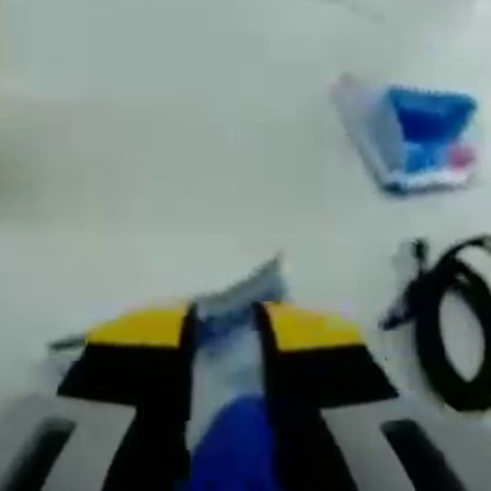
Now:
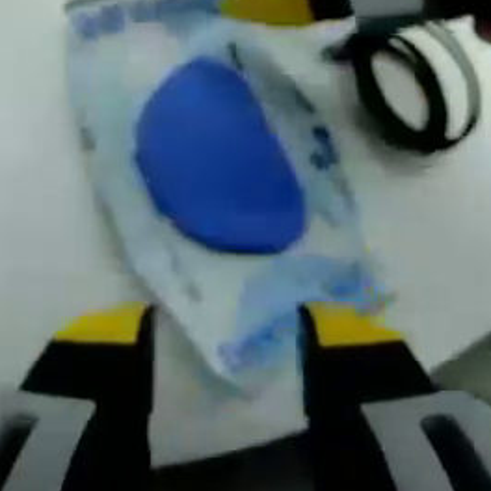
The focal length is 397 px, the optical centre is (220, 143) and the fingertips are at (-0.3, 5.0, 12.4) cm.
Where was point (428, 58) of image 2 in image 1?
[488, 286]
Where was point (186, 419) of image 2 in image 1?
out of view
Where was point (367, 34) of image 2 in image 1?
[428, 275]
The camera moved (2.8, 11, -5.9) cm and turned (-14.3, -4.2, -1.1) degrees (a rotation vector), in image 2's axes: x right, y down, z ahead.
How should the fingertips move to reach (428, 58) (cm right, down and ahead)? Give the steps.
In image 1: (488, 286)
Lens distortion: too large to triangulate
Estimated depth ≈ 27.1 cm
Right of the camera ≈ 16.0 cm
Down from the camera ≈ -6.5 cm
From the fingertips = (right, down, depth) − fingertips = (16.0, -6.5, 27.1) − (-0.3, 5.0, 12.4) = (16.3, -11.5, 14.7) cm
Would closing now pinch that exact spot? no
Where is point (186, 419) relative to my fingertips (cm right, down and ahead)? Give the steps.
In image 1: out of view, so can't triangulate
Estimated depth ≈ 13.9 cm
Right of the camera ≈ -1.4 cm
Down from the camera ≈ 11.8 cm
From the fingertips = (right, down, depth) − fingertips = (-1.4, 11.8, 13.9) − (-0.3, 5.0, 12.4) = (-1.1, 6.8, 1.5) cm
Would closing now pinch that exact spot? no
